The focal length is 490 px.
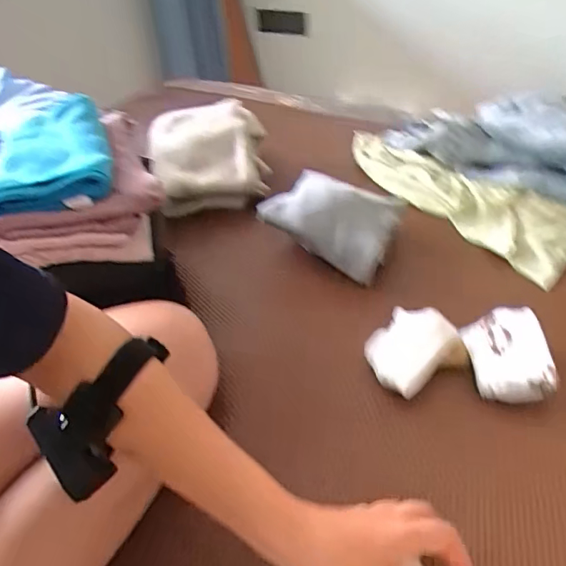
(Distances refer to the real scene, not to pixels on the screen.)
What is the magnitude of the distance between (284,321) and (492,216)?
0.339 metres

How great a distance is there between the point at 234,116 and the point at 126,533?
65.4cm

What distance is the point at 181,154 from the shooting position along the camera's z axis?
78.8 centimetres

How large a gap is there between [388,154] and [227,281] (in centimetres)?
40.9

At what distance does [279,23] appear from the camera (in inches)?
80.07

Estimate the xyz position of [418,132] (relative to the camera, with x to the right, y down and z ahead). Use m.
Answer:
(0.246, -0.273, 0.884)

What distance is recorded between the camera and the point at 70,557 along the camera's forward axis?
40.3 cm

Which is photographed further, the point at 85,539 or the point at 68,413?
the point at 85,539

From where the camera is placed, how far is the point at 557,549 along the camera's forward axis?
595 millimetres

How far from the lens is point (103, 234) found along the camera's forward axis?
1.662 feet

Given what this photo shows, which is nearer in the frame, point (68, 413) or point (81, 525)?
point (68, 413)

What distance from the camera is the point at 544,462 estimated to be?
23.90 inches

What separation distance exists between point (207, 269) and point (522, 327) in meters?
0.409

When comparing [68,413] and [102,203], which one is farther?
[102,203]

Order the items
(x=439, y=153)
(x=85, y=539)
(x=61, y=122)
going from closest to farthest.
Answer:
1. (x=85, y=539)
2. (x=61, y=122)
3. (x=439, y=153)

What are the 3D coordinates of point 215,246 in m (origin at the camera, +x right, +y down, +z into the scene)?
(-0.101, -0.055, 0.728)

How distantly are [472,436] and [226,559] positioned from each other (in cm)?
36.7

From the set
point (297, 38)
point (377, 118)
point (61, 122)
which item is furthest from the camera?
point (297, 38)

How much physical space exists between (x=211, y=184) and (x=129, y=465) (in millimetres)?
474

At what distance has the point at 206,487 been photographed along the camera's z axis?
312 mm

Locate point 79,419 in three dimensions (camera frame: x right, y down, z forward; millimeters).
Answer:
(-145, 97, 348)

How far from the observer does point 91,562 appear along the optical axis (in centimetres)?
40.3

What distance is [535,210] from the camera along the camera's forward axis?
0.691 meters
